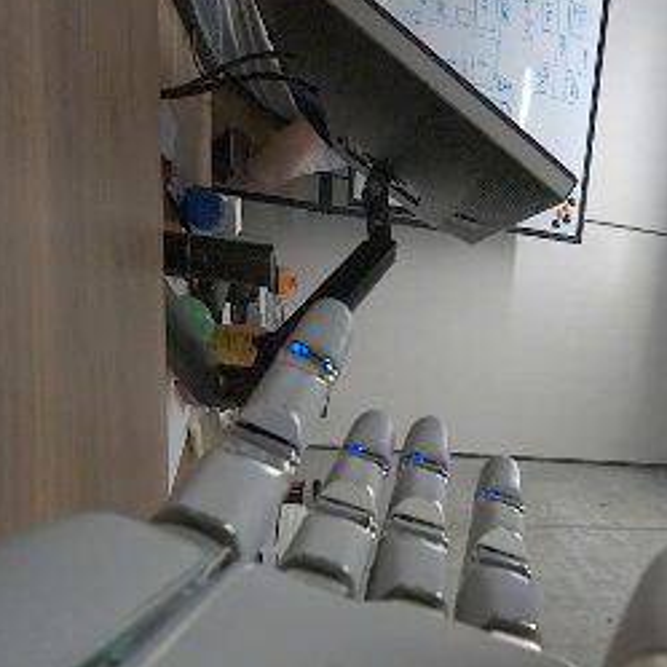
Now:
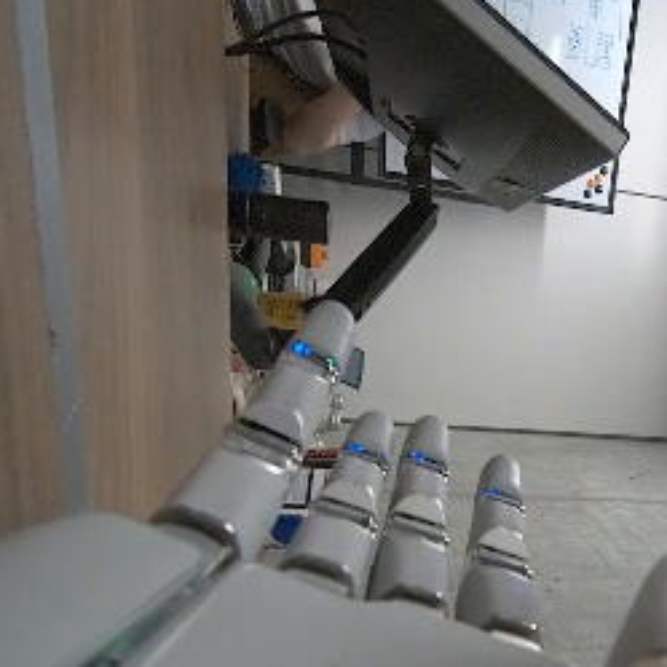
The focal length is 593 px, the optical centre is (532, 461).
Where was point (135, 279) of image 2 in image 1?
[43, 338]
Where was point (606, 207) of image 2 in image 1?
[574, 237]
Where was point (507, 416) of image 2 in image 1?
[477, 442]
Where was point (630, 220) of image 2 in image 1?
[598, 250]
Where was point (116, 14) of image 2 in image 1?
[22, 78]
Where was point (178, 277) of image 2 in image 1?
[99, 329]
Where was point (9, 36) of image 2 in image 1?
out of view
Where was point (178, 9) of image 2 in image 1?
[101, 64]
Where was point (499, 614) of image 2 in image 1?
on the gripper
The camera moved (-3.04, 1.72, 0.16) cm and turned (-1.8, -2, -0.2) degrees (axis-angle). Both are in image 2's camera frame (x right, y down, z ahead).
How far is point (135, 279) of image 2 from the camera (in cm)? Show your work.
Match in image 1: (43, 338)
Lens distortion: small, but non-square pixels can throw off triangulation
Estimated depth ≈ 28.7 cm
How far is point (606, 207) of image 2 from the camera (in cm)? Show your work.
Match in image 1: (574, 237)
Lens distortion: small, but non-square pixels can throw off triangulation
Estimated depth ≈ 204.7 cm
